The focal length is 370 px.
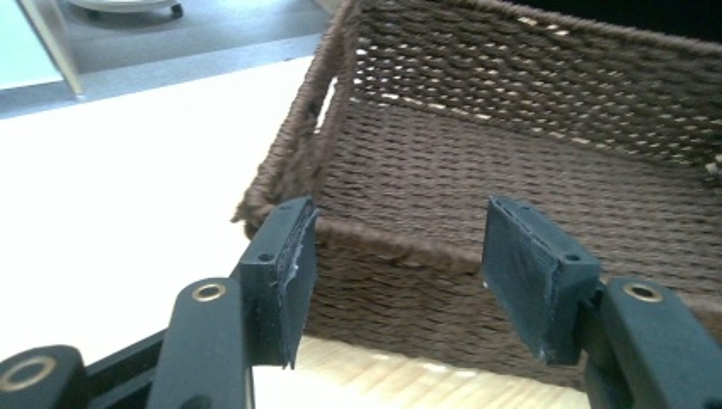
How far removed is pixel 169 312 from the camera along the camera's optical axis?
233 mm

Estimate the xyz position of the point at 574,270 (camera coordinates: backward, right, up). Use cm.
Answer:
(-7.0, 4.1, -1.2)

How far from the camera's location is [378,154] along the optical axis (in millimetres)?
334

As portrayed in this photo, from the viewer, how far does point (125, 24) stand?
1.557 m

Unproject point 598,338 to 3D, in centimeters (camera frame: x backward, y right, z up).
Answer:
(-6.7, 4.3, -2.4)

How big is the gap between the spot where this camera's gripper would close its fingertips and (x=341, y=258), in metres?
0.071

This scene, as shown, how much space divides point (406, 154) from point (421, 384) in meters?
0.194

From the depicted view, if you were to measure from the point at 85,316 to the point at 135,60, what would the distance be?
1.497 m

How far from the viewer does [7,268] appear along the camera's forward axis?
239mm

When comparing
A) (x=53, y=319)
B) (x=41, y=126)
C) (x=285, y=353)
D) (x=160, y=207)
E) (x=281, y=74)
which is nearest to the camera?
(x=285, y=353)

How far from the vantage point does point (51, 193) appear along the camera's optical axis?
28.0 centimetres

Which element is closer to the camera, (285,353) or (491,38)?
(285,353)

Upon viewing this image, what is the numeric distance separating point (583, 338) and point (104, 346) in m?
0.248

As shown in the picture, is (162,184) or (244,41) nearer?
(162,184)

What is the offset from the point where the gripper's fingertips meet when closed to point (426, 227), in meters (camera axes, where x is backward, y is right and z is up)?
(-0.174, 0.041, -0.010)

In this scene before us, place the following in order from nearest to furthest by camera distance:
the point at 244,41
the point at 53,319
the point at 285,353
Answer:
the point at 285,353 < the point at 53,319 < the point at 244,41

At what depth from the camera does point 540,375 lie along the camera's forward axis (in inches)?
8.87

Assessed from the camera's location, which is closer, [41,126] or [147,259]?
[147,259]

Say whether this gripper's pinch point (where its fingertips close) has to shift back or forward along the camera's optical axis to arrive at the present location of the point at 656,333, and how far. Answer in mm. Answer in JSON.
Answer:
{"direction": "back", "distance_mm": 58}

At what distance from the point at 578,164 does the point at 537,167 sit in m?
0.046

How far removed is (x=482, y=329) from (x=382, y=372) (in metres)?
0.068

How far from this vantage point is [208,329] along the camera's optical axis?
5.7cm

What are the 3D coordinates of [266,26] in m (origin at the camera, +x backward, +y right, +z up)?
(-1.677, -0.433, 0.812)

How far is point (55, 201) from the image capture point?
0.276m

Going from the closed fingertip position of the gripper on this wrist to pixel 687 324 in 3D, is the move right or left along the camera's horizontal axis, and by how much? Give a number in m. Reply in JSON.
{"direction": "right", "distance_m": 0.041}

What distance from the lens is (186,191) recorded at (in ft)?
0.973

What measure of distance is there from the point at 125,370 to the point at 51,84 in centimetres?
159.1
